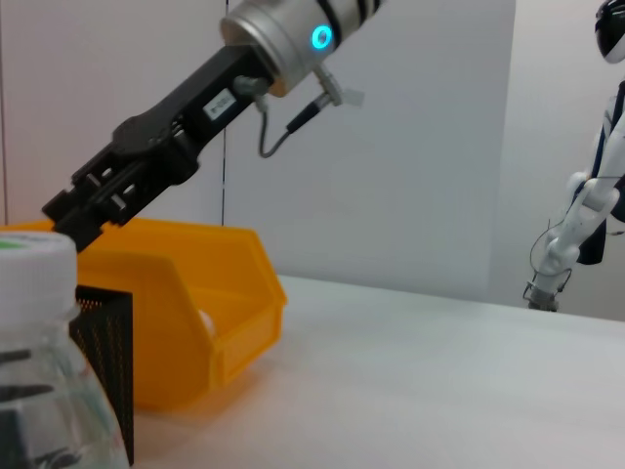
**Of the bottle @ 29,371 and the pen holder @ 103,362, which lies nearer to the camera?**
bottle

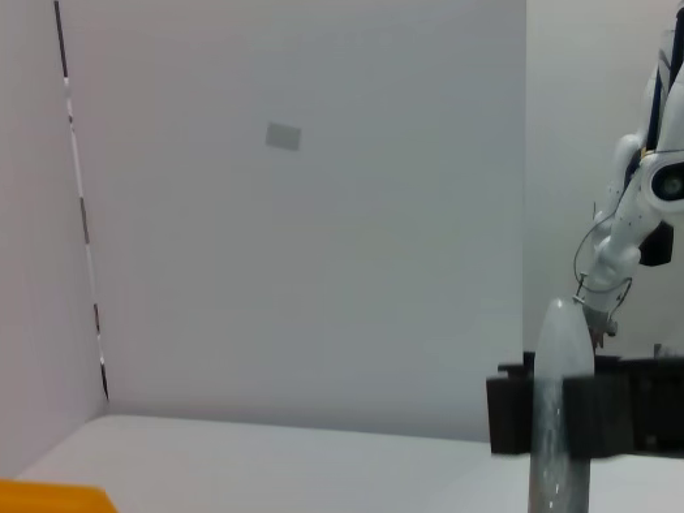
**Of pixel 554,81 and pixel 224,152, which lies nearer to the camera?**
pixel 224,152

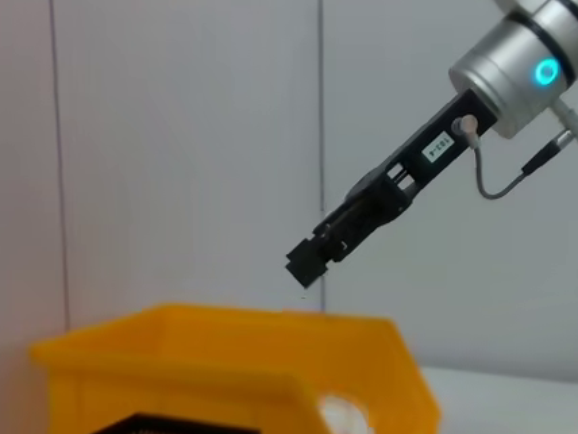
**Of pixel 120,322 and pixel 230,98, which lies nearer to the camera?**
pixel 120,322

